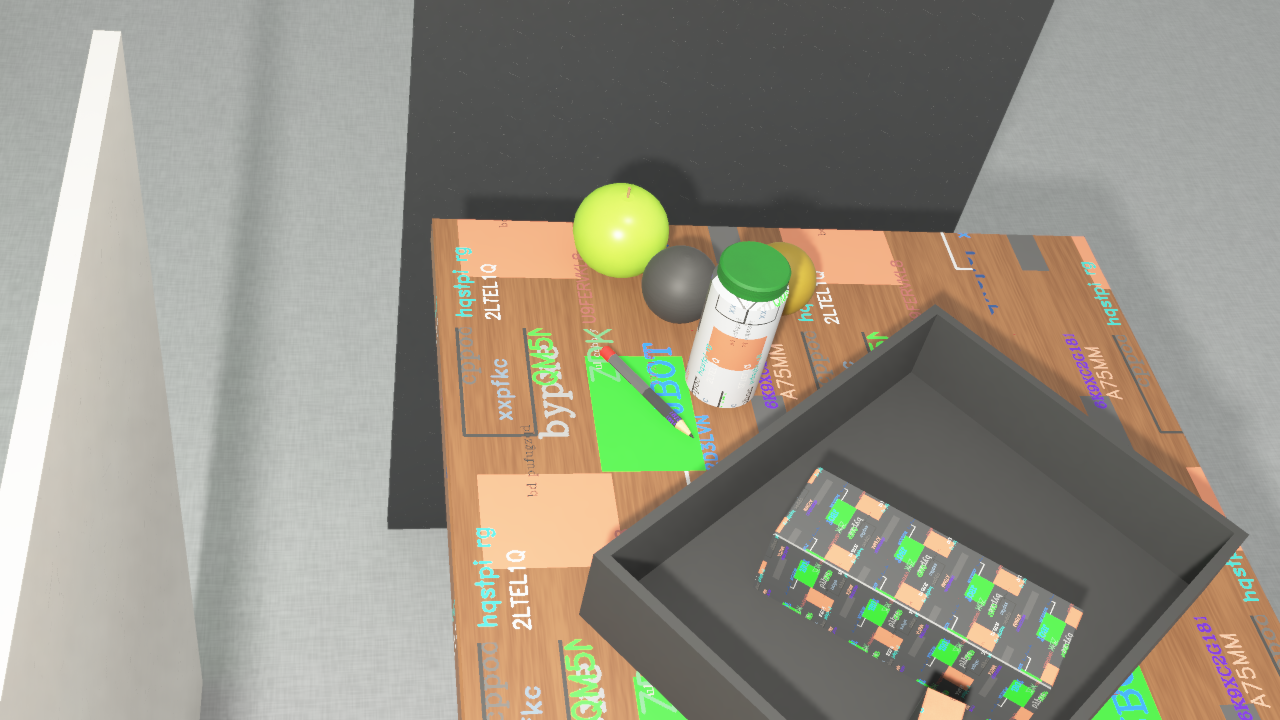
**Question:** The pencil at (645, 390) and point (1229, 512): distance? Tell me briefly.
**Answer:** Approximately 150.7 cm.

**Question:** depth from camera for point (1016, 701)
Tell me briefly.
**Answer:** Close to 96.3 cm.

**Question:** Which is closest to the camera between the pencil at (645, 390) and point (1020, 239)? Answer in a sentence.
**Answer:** The pencil at (645, 390) is nearer.

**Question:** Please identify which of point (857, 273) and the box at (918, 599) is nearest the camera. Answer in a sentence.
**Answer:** It's the box at (918, 599).

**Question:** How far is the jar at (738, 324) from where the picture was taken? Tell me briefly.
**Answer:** About 108.0 cm.

